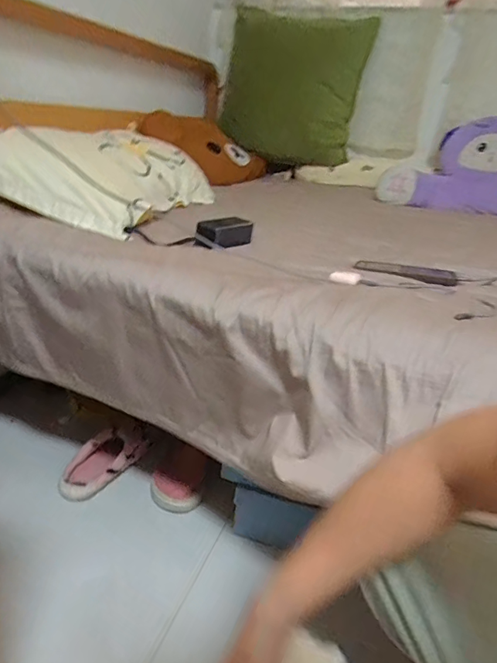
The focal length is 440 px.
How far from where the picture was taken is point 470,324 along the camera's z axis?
1.855 ft

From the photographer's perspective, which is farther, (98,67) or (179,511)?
(98,67)

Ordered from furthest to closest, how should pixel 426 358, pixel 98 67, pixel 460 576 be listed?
pixel 98 67 > pixel 426 358 > pixel 460 576

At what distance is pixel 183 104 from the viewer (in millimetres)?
1559

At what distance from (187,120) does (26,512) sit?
47.36 inches

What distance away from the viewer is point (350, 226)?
50.74 inches

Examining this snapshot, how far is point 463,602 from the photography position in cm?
36.6

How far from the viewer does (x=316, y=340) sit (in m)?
0.544

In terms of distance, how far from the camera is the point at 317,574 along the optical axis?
1.139 feet

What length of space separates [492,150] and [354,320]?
112.0cm

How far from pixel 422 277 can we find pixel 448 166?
36.20 inches

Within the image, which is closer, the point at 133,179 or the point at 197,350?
the point at 197,350

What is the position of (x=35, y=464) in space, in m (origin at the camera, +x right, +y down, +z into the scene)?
(-0.440, 0.274, 0.907)

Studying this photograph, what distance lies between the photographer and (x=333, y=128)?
1.505 meters

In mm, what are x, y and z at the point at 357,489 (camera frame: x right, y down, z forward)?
(86, 125, 347)

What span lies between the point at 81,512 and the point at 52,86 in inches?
48.10

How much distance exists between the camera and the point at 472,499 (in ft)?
1.003

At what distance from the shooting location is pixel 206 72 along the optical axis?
153.0 cm

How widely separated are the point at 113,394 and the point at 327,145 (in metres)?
1.297

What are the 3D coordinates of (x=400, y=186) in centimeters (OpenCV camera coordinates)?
(47.3, -45.1, 137.2)

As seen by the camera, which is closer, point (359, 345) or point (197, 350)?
point (359, 345)

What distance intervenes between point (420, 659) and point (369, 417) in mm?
229

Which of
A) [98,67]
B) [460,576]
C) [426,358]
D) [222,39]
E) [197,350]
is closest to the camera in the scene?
[460,576]
